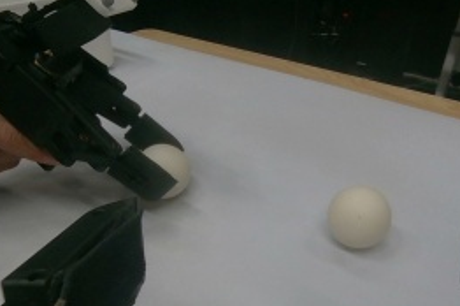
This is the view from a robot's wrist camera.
[request] how far and which way, in camera directions (left/right, up/down, forward/back), is the ping-pong ball at column 359, row 211 from the white ball at column 167, row 157? Roughly is fine.
[reply] right by 13 centimetres, then down by 4 centimetres, then back by 4 centimetres
[request] Please say whether the ping-pong ball at column 359, row 211 is too wide for gripper fingers that open to 6 centimetres.
[reply] no
